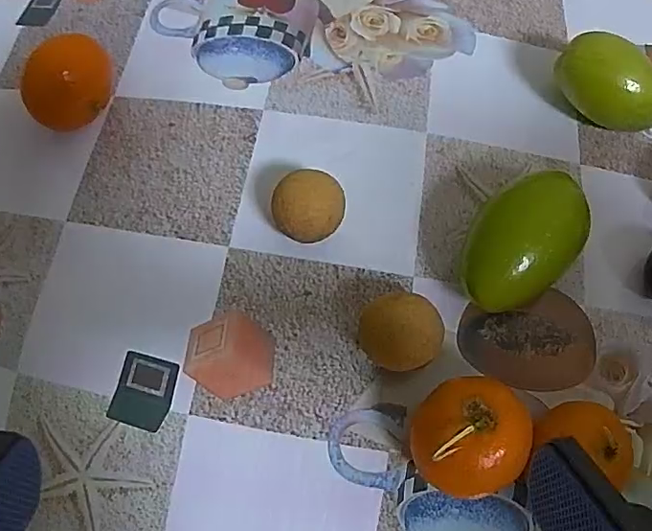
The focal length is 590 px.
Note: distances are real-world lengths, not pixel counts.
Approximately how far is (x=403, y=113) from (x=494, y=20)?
0.245ft

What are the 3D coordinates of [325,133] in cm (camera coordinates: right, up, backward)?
(0.0, 5.1, -22.7)

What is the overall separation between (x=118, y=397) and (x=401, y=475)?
0.097 m

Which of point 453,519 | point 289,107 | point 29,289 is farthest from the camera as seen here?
point 289,107

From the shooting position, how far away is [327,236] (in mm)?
199

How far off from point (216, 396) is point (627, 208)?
175 mm

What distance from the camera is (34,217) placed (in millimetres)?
211

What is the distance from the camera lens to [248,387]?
0.620 ft

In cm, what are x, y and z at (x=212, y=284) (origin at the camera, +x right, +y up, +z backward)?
(-4.0, -0.7, -20.3)

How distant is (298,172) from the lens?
0.199 meters

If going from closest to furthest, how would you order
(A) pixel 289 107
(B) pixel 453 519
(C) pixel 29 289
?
(B) pixel 453 519
(C) pixel 29 289
(A) pixel 289 107

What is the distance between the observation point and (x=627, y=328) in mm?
200

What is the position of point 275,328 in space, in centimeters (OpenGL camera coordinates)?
(-1.7, -2.1, -19.8)

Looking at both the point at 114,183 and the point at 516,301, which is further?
the point at 114,183

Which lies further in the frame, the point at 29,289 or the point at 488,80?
the point at 488,80

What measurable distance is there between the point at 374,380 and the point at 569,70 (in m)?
0.143

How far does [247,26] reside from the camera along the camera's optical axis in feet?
0.802

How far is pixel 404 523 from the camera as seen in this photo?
17.4cm

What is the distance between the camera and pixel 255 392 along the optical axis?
188mm

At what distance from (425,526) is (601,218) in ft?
0.441

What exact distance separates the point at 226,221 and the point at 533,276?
10.9cm

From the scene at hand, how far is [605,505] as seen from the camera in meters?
0.084

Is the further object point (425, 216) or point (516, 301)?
point (425, 216)
